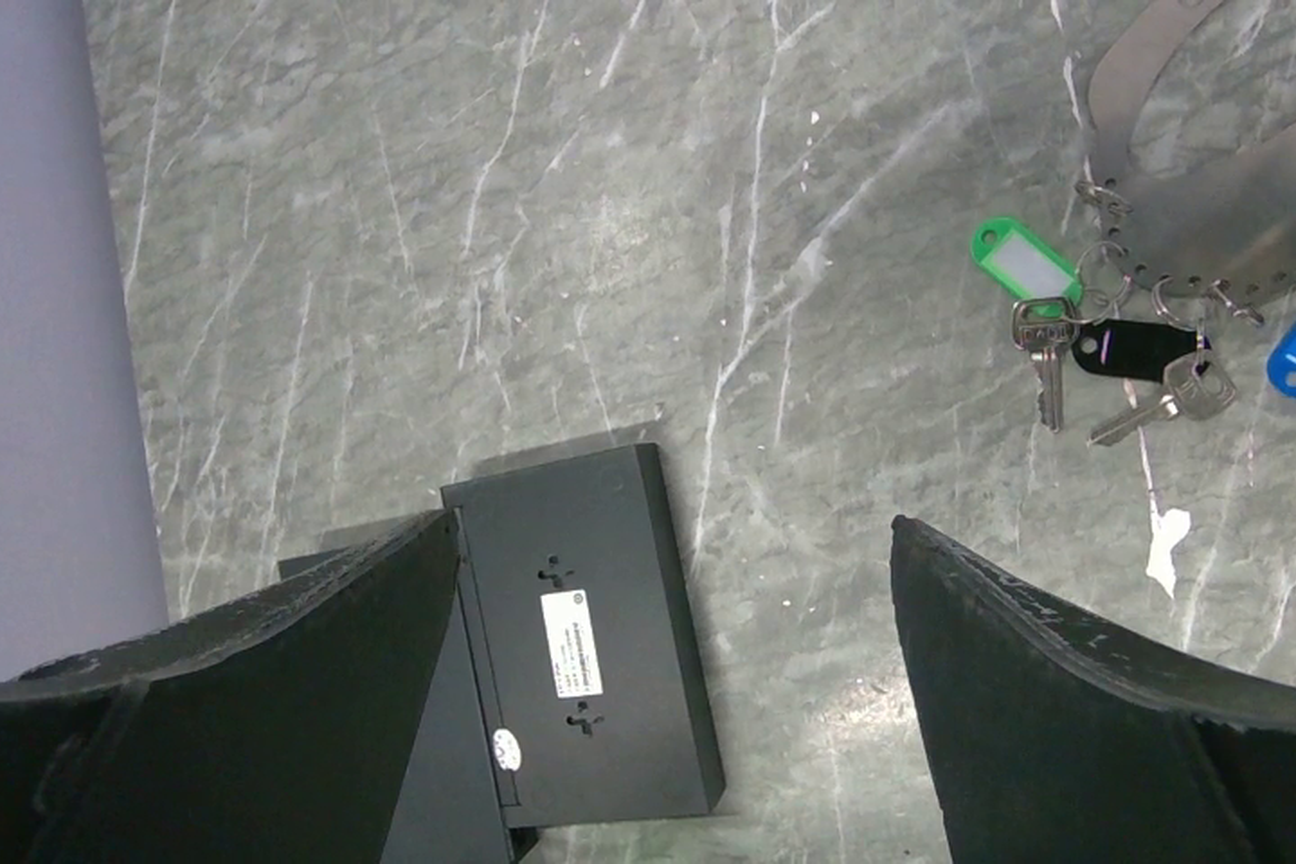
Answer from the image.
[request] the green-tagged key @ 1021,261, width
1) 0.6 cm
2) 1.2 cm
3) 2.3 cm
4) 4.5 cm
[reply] 3)
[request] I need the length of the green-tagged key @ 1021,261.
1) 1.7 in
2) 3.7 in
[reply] 1)
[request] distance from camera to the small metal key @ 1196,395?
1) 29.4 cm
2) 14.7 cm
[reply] 1)
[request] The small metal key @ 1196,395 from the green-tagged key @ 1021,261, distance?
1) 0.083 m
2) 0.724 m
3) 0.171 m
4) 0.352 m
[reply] 1)
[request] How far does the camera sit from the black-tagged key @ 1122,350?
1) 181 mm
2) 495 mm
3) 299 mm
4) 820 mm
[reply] 3)
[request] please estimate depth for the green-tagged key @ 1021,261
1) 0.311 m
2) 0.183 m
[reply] 1)
